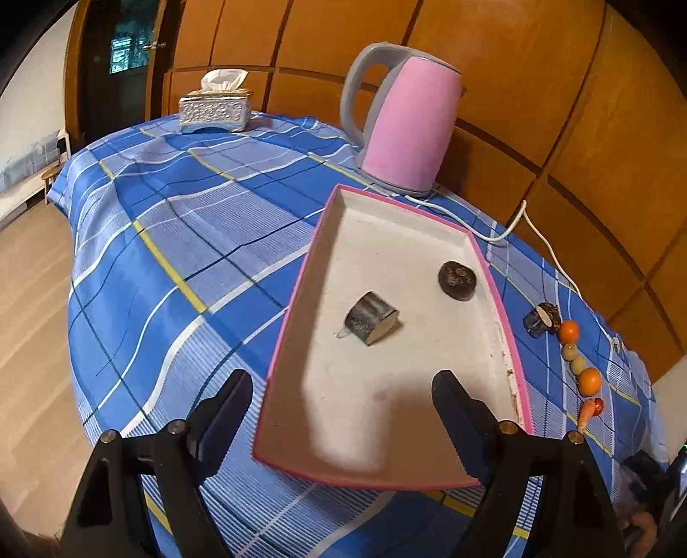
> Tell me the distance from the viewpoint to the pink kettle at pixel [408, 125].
roughly 31.8 cm
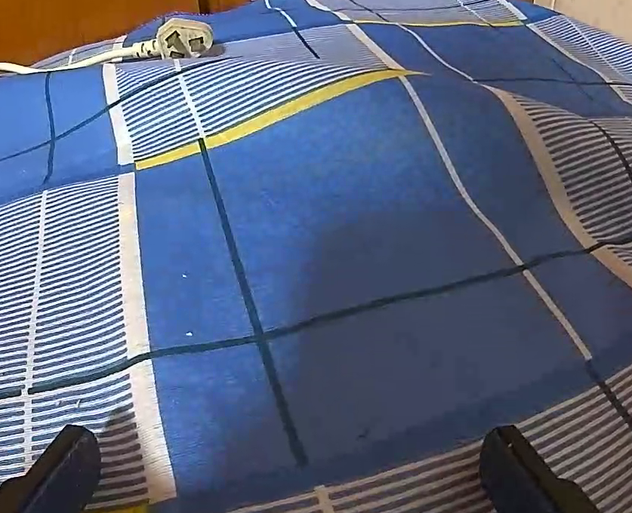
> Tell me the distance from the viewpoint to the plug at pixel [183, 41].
roughly 26.9 cm
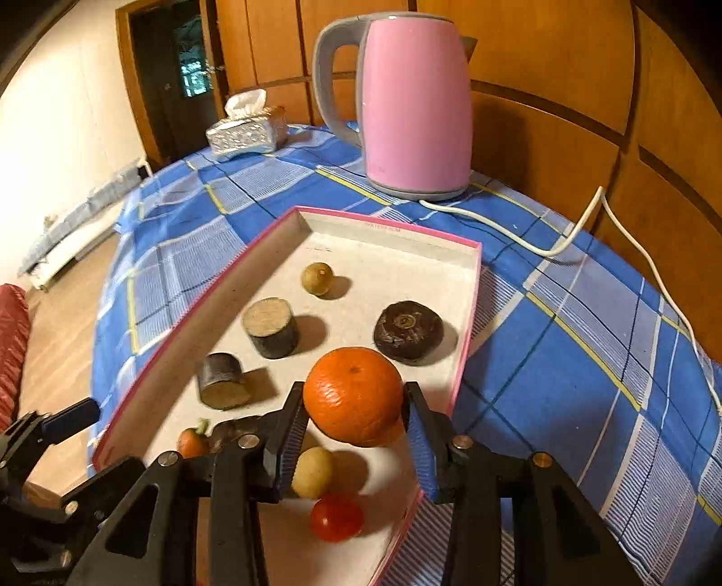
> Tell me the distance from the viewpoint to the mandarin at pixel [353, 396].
roughly 9.5 cm
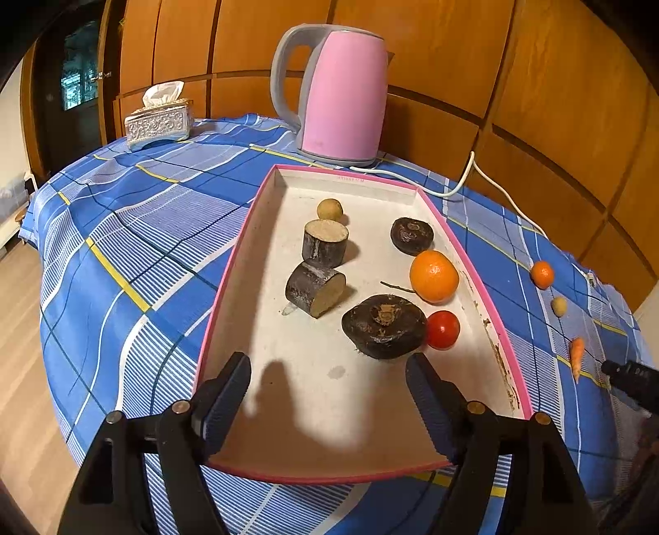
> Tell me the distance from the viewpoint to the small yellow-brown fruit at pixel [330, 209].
roughly 23.2 cm
